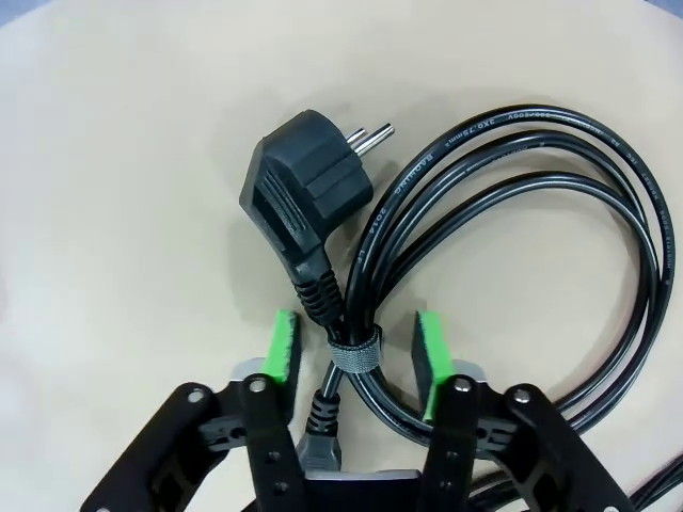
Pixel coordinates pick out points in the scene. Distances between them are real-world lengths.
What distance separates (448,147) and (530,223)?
0.049 metres

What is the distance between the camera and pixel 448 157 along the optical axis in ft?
0.435

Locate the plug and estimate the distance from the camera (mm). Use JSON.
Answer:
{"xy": [305, 191], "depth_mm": 108}

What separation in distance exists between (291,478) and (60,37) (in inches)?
7.87

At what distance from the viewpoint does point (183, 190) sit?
14.1 centimetres

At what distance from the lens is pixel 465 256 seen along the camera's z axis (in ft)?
0.474

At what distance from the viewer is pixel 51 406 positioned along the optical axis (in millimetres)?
178

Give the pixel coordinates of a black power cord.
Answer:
(502, 245)

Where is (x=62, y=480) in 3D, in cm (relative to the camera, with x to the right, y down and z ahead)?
(-21.1, 16.2, 20.0)

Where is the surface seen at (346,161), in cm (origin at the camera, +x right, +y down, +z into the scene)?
(0.1, -3.0, 10.8)

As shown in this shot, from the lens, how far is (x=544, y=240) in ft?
0.465

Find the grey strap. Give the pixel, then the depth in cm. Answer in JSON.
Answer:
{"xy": [352, 356], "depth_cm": 13.5}

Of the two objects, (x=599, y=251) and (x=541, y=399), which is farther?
(x=599, y=251)

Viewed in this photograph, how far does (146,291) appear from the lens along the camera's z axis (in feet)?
0.502

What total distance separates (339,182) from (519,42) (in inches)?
3.67

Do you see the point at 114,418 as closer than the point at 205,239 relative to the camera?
No

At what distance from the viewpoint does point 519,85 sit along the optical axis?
0.412 feet

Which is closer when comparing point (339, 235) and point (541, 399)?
point (541, 399)

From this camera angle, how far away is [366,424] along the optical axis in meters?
0.168

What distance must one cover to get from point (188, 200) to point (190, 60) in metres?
0.056
